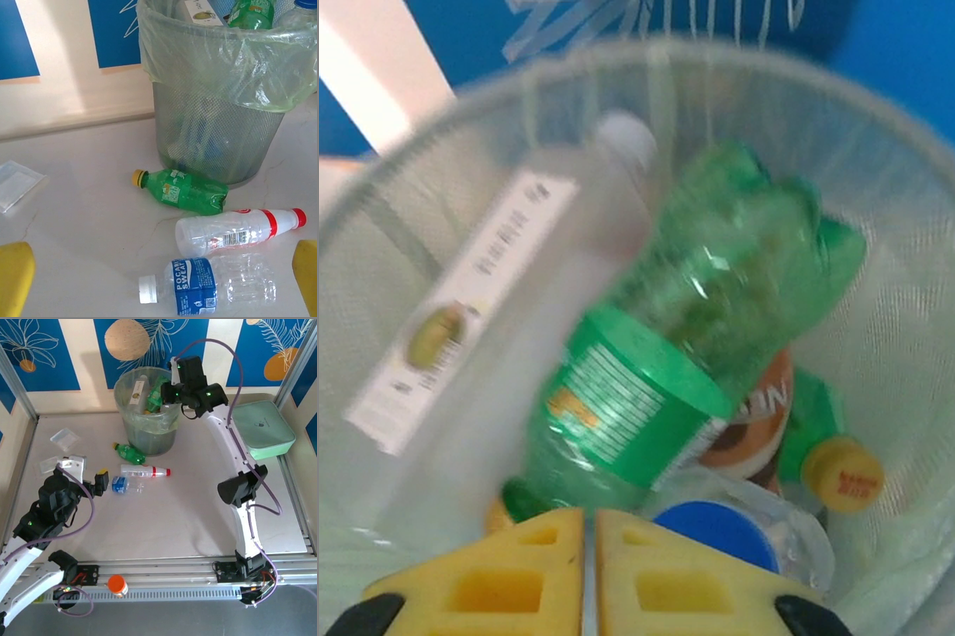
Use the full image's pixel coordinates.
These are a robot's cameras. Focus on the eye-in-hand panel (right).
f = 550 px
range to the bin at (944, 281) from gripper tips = 0.149 meters.
